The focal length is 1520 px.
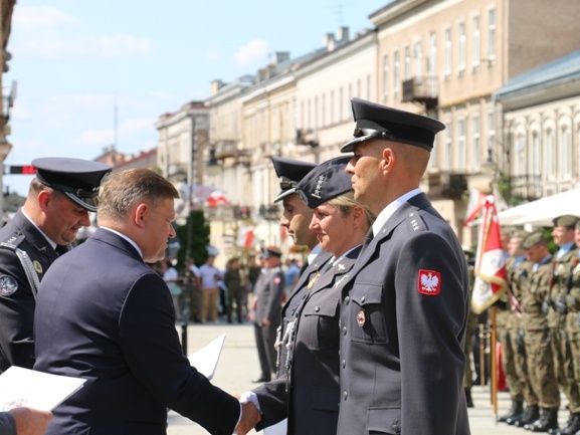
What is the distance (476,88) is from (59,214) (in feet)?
165

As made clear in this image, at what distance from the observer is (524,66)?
53.4 m

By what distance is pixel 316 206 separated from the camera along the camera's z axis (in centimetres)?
701

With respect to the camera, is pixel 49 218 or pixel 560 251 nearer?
pixel 49 218

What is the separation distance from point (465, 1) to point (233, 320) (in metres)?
17.9

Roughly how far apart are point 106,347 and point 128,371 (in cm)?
14

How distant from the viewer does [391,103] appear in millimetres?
69287

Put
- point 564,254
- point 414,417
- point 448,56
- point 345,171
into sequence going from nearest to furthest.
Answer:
point 414,417, point 345,171, point 564,254, point 448,56

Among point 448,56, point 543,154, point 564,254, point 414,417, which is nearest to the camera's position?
point 414,417

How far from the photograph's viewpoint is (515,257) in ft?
58.0

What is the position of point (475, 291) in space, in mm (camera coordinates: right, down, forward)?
(2046, 818, 16719)

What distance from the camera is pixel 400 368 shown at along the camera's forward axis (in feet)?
17.9

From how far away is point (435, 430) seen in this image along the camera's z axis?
209 inches

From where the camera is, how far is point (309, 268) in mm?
7645

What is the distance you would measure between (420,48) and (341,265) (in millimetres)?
58098

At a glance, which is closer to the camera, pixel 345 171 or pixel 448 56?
pixel 345 171

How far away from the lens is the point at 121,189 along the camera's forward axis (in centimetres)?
602

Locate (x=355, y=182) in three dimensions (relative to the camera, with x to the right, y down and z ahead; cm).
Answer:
(25, -14, 587)

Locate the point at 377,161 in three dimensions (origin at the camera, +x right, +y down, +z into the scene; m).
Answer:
(0.33, -0.21, 5.80)

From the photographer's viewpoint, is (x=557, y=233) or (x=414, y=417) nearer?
(x=414, y=417)

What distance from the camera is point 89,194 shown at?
7.38 m

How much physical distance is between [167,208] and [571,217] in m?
10.0

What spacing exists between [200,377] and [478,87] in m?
51.5
